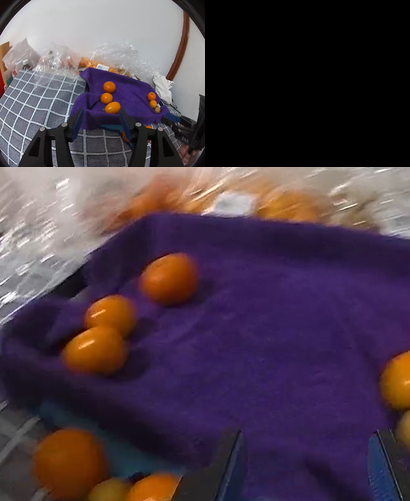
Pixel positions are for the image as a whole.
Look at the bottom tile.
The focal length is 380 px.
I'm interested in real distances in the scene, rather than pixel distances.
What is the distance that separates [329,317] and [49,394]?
0.193 meters

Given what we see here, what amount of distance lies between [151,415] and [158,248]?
222 millimetres

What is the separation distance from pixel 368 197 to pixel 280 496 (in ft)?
0.953

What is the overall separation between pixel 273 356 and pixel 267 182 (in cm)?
24.6

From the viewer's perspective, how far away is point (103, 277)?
32.0 centimetres

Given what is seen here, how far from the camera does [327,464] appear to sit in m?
0.138

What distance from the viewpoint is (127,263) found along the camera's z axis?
13.55 inches

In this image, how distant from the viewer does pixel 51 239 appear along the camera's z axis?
41.3 centimetres

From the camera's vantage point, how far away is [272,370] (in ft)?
0.740

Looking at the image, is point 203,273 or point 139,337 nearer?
point 139,337

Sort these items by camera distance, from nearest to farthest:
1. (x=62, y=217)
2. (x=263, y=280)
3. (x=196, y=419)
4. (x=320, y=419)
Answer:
1. (x=196, y=419)
2. (x=320, y=419)
3. (x=263, y=280)
4. (x=62, y=217)

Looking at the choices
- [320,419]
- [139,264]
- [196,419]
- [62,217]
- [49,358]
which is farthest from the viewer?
[62,217]

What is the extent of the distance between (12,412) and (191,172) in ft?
1.148

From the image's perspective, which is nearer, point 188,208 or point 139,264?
point 139,264

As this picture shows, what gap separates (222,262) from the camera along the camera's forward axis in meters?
0.336

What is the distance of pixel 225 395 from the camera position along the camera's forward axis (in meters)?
0.218

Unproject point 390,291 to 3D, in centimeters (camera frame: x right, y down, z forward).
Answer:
(13.8, -3.3, 26.3)

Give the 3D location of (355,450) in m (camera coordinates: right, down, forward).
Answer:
(0.071, 0.057, 0.169)

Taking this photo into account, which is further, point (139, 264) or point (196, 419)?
point (139, 264)

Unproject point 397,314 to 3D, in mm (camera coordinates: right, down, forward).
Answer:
(133, -14, 243)

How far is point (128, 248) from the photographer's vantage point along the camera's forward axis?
13.74 inches

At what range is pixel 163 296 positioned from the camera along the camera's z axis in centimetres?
28.8

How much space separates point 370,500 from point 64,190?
0.453 metres
